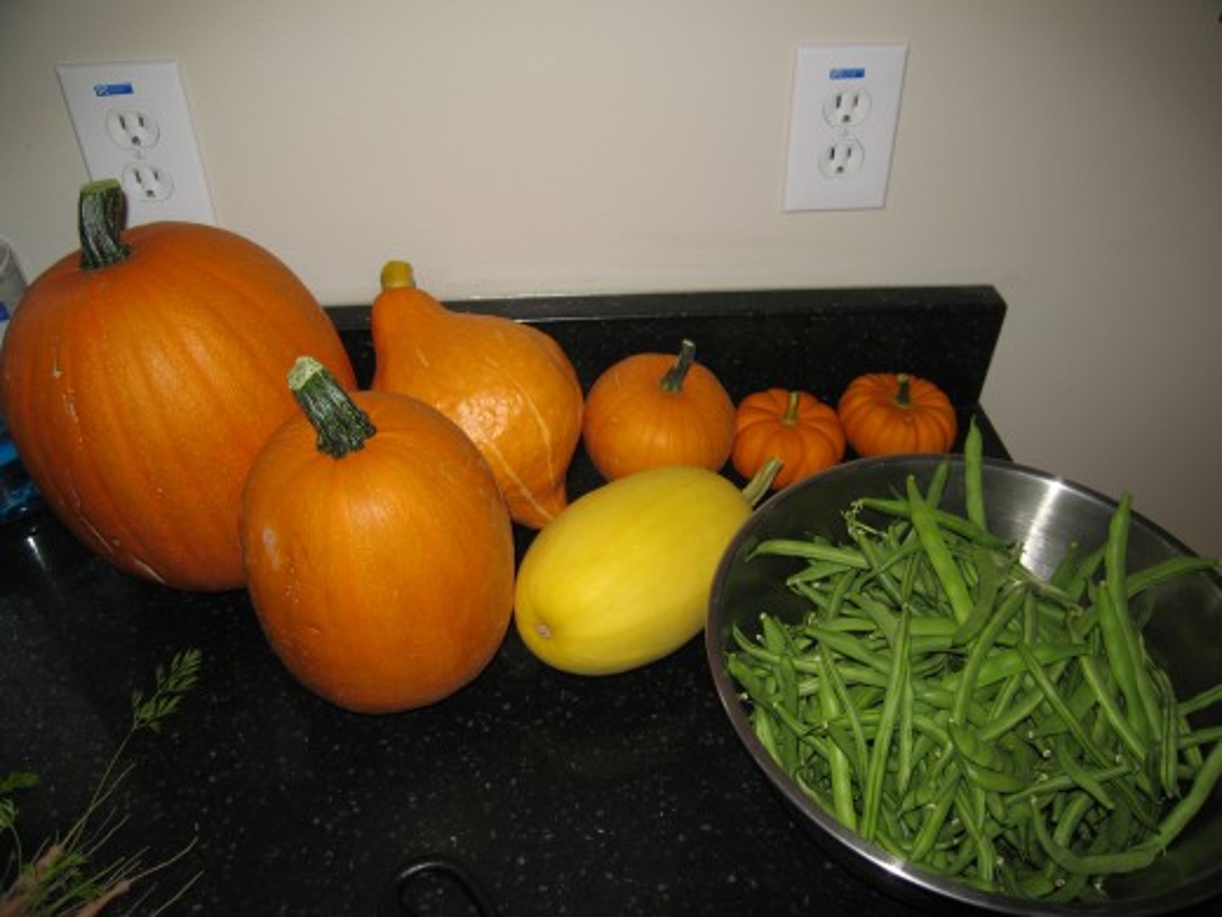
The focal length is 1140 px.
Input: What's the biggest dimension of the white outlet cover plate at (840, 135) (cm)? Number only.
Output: 11.1
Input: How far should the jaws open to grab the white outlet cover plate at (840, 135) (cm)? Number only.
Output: 7.1
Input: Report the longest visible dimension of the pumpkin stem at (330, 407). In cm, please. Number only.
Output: 5.5
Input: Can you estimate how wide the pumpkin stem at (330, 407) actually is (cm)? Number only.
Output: 2.4
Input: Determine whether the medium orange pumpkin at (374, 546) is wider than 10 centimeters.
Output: Yep.
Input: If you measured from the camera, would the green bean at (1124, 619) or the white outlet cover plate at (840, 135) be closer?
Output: green bean
